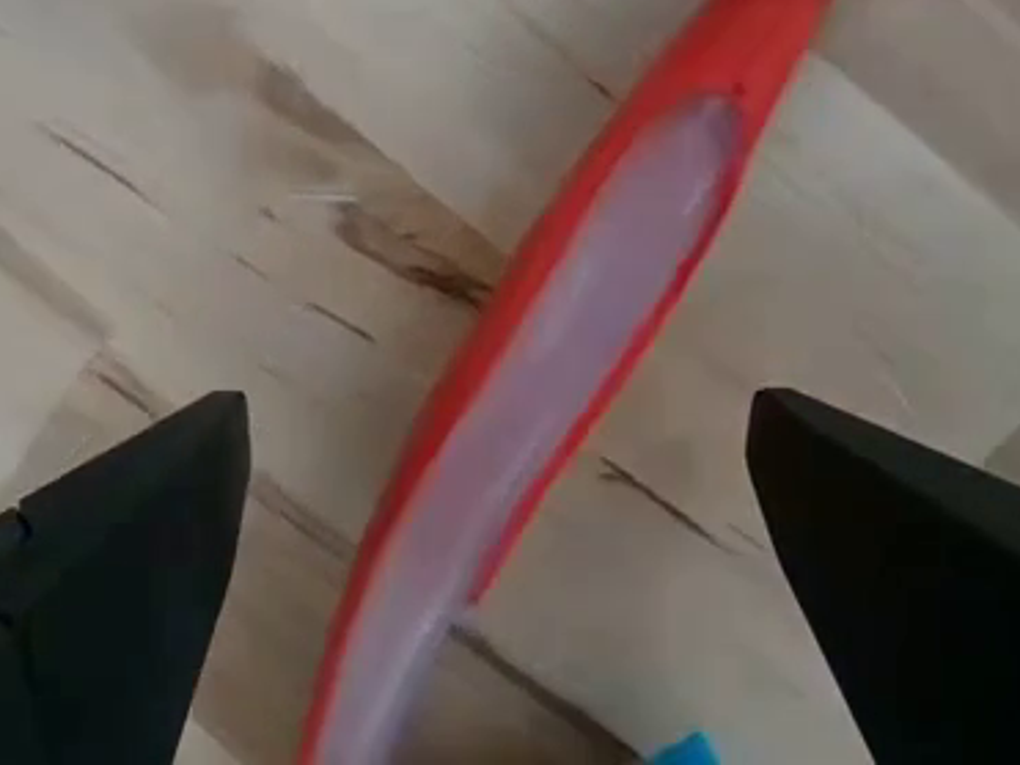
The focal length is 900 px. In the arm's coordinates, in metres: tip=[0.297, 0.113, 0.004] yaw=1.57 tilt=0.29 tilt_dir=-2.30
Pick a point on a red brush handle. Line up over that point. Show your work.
Red brush handle: at (567, 370)
Where the gripper would land: (517, 422)
Gap right in the picture ≈ 0.007 m
Gap up in the picture ≈ 0.012 m
Picture right, in the arm's axes = (cos(yaw), sin(yaw)) = (cos(1.57), sin(1.57)) = (0.001, 1.000)
Picture up, in the arm's axes = (-sin(yaw), cos(yaw)) = (-1.000, 0.001)
Move = gap right * picture right + gap up * picture up = 0.007 * (0.001, 1.000) + 0.012 * (-1.000, 0.001) = (-0.012, 0.007) m
New position = tip + move = (0.297, 0.113) + (-0.012, 0.007) = (0.285, 0.120) m
Length of the move = sqrt((-0.012)^2 + 0.007^2) = 0.014 m
Lined up already (within 0.02 m)? 0.014 < 0.02, so yes
